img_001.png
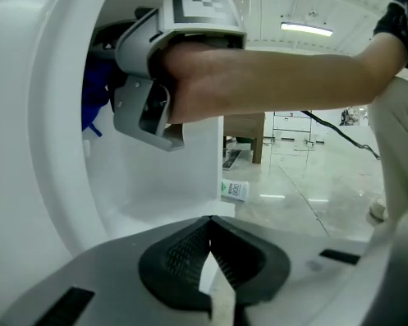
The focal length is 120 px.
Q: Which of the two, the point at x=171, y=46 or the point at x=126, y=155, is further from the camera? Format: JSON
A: {"value": "point at x=126, y=155"}
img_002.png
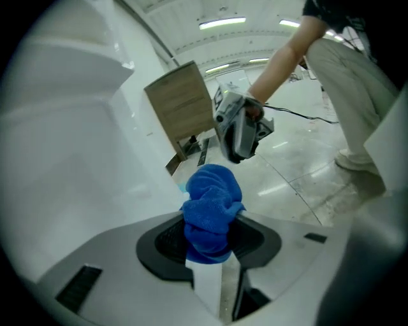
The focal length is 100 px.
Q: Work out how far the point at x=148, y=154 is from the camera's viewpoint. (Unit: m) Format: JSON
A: {"value_m": 0.139}
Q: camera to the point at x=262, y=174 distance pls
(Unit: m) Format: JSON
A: {"value_m": 0.366}
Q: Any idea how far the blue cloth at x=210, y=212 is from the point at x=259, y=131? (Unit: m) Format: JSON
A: {"value_m": 0.205}
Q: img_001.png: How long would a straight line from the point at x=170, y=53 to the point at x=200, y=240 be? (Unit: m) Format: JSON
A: {"value_m": 0.151}
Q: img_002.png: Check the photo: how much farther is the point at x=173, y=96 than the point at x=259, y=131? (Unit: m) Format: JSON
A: {"value_m": 0.461}
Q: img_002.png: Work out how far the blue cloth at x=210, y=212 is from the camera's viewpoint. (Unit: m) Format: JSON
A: {"value_m": 0.079}
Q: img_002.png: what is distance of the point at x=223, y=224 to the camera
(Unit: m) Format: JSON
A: {"value_m": 0.076}
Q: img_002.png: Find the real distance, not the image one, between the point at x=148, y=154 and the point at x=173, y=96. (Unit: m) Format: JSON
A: {"value_m": 0.748}
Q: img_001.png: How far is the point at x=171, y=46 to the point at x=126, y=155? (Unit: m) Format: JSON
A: {"value_m": 0.206}
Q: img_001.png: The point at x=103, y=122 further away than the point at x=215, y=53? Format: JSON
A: {"value": true}
